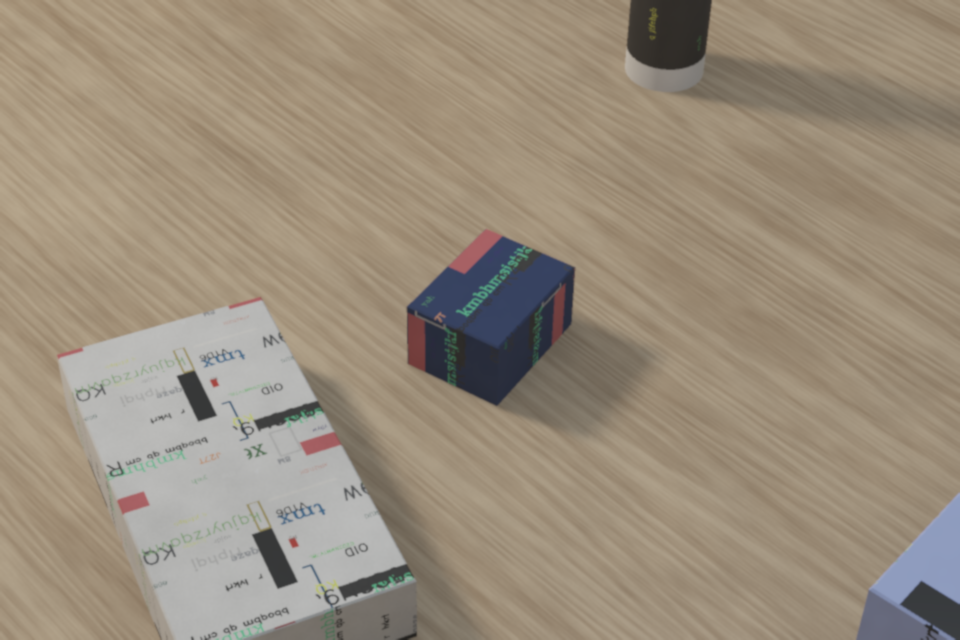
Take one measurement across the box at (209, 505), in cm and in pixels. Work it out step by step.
Actual size ≈ 9.8 cm
Edge pixels: (121, 542), (344, 451)
Size in the image = √((344 - 121)² + (542 - 451)²) = 241 px
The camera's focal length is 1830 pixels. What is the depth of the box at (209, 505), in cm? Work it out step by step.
Depth = focal length × actual size / size in the image = 1830 × 9.8 / 241 = 74.4 cm
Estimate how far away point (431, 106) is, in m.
1.000
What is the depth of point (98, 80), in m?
1.013
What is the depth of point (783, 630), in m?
0.744
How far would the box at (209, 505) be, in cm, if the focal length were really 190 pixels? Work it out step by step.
Depth = focal length × actual size / size in the image = 190 × 9.8 / 241 = 7.7 cm
